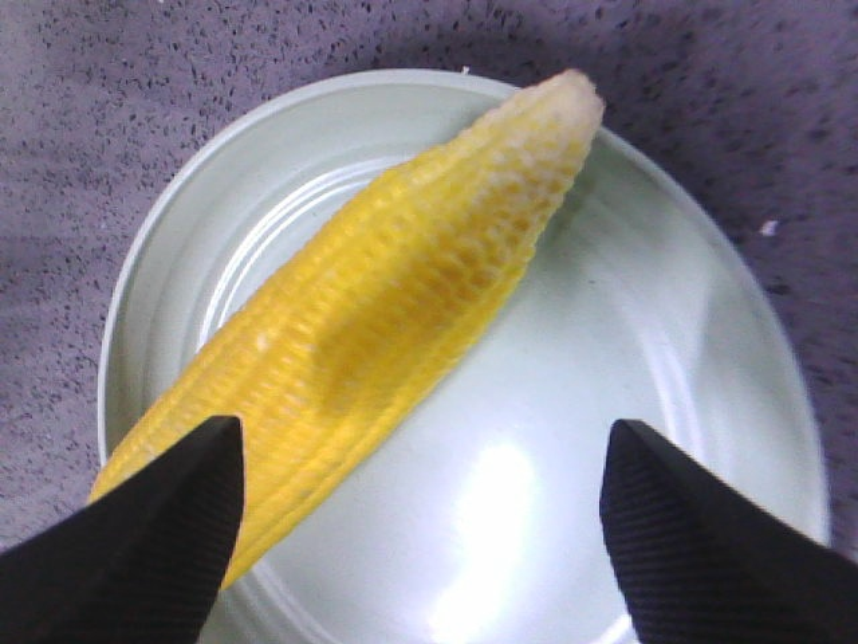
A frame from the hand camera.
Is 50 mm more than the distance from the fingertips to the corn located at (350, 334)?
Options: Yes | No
Yes
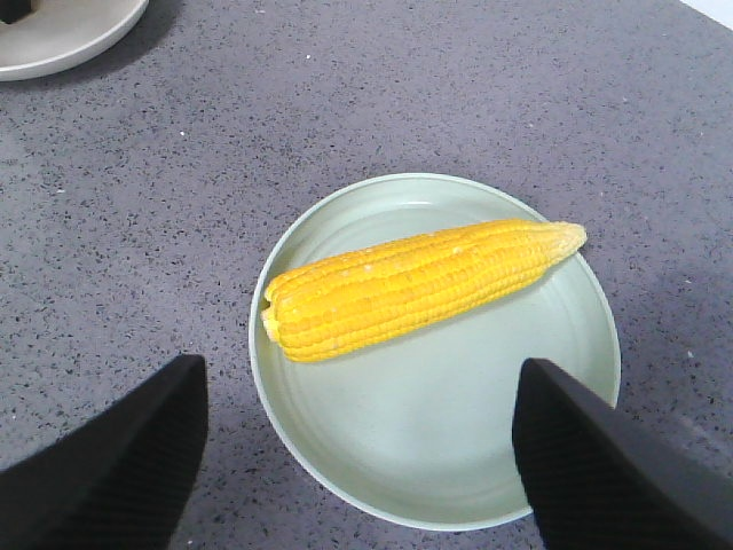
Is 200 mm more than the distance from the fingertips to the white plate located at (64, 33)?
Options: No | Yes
No
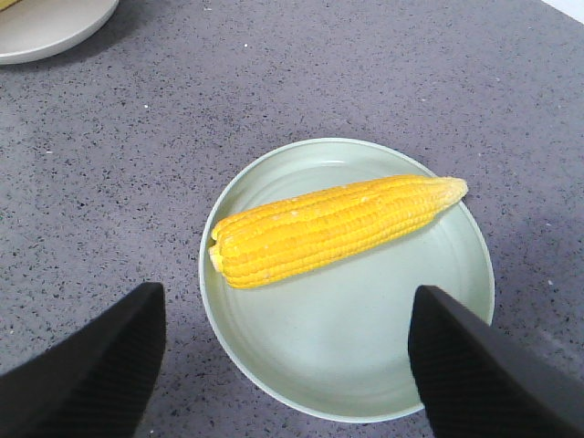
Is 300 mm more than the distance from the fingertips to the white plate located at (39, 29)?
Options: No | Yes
No
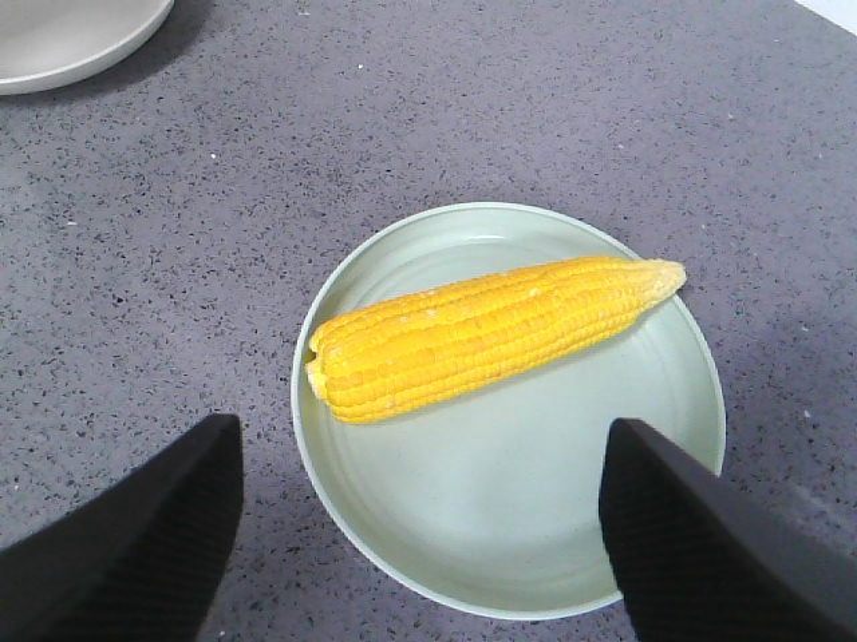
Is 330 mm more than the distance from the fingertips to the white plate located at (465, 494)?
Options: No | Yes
Yes
